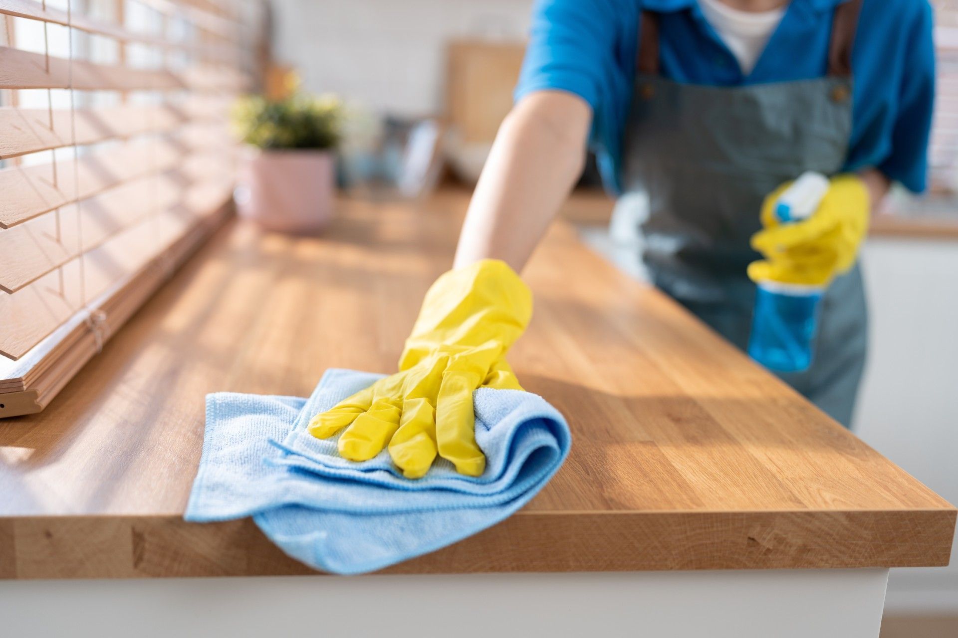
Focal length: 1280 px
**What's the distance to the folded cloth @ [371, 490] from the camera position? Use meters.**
Its depth is about 0.966m.

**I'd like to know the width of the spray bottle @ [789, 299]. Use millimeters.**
I'd estimate 71mm.

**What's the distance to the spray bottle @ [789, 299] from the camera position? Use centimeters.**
Close to 142.3cm.

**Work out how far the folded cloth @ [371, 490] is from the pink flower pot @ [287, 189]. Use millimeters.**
Close to 949mm.

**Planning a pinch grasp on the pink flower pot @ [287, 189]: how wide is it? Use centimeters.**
About 13.7cm, judging by the image.

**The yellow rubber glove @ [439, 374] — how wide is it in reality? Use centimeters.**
11.4cm or so.

